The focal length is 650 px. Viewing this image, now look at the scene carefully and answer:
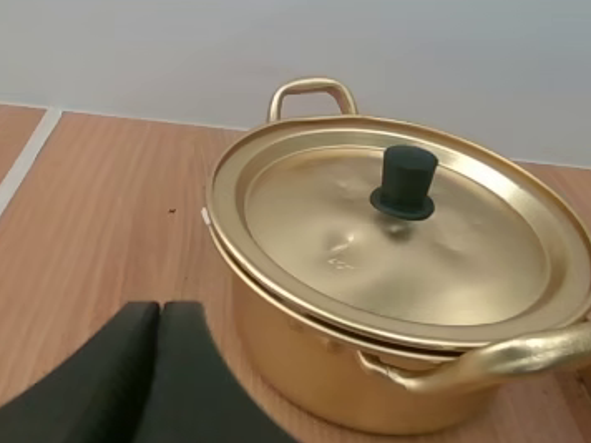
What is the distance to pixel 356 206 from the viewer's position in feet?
0.93

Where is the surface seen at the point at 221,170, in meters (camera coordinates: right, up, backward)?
(-0.035, 0.024, -0.299)

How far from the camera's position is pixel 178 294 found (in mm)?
333

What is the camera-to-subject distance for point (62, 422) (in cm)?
7.2

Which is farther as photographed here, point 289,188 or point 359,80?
point 359,80

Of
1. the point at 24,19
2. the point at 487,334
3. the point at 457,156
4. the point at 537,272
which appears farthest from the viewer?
the point at 24,19

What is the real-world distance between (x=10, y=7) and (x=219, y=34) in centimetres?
14.9

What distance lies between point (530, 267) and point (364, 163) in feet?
0.31

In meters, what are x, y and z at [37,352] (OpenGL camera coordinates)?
(-0.117, -0.060, -0.287)

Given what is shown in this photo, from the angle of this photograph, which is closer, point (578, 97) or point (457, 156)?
point (457, 156)

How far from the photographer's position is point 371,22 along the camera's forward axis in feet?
1.45

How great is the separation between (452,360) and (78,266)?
204 mm

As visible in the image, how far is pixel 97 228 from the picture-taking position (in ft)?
1.20

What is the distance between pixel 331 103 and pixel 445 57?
0.285 ft

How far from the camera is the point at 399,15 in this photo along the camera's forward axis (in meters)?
0.44

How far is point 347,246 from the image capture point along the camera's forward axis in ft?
0.87

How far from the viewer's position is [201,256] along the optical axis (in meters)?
0.36

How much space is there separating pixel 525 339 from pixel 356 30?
29.2 centimetres

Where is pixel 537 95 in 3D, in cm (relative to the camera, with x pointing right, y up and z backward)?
(17.4, 9.2, -47.9)

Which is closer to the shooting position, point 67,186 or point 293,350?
point 293,350

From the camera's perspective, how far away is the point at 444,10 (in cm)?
43.8

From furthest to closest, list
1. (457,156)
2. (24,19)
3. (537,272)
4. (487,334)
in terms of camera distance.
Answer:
(24,19)
(457,156)
(537,272)
(487,334)

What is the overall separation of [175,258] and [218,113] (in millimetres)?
162
